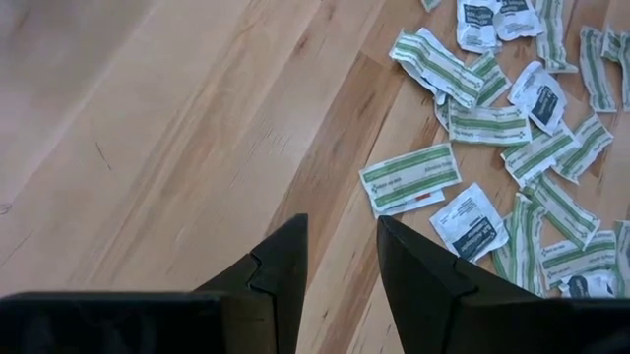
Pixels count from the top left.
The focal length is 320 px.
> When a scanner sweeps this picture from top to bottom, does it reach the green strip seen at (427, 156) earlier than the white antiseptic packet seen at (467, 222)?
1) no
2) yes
2) yes
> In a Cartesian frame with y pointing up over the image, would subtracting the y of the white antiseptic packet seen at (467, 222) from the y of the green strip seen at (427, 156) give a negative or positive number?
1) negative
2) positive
2) positive
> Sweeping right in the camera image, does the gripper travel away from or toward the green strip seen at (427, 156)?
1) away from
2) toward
2) toward
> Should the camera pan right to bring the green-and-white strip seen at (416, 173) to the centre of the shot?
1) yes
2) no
1) yes
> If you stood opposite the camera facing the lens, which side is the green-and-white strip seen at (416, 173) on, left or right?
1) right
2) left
2) left
